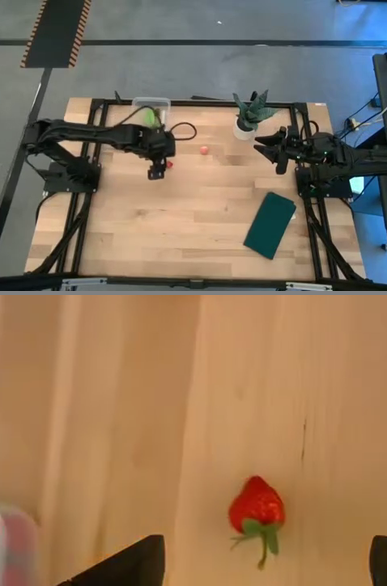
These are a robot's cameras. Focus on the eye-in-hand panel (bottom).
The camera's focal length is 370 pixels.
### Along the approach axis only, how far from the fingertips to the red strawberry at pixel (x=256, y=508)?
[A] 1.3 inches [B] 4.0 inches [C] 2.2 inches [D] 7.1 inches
[B]

